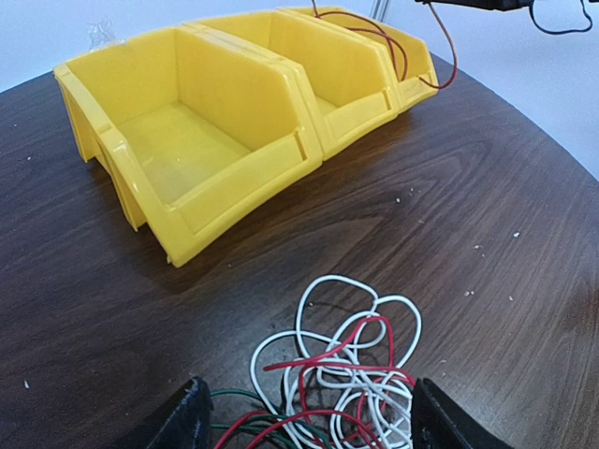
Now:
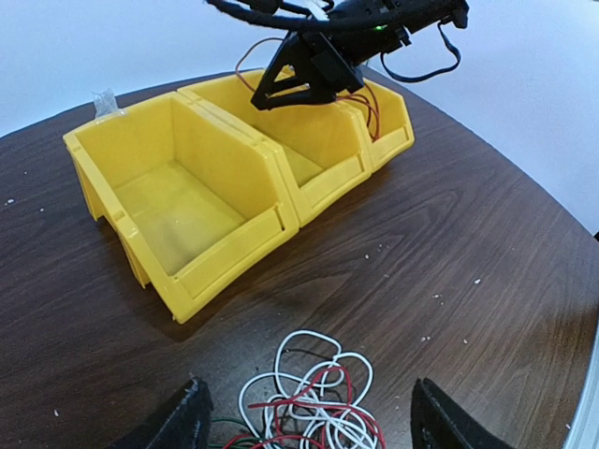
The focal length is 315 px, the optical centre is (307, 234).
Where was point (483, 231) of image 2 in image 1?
[516, 185]
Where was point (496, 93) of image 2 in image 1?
[517, 52]
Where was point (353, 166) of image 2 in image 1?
[378, 102]
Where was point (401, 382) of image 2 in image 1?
[446, 343]
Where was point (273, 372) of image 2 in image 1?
[294, 331]
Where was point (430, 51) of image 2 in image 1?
[447, 11]
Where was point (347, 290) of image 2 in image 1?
[379, 235]
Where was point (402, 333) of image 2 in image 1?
[444, 286]
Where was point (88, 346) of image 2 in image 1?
[67, 302]
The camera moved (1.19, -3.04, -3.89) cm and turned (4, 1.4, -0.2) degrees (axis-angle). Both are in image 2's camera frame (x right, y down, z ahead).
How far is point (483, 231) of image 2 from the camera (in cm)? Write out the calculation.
Match in image 1: (516, 185)
Lens distortion: too large to triangulate
Estimated depth ≈ 34.8 cm
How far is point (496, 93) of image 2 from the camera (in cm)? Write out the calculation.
Match in image 1: (517, 52)
Lens distortion: too large to triangulate
Estimated depth ≈ 50.7 cm
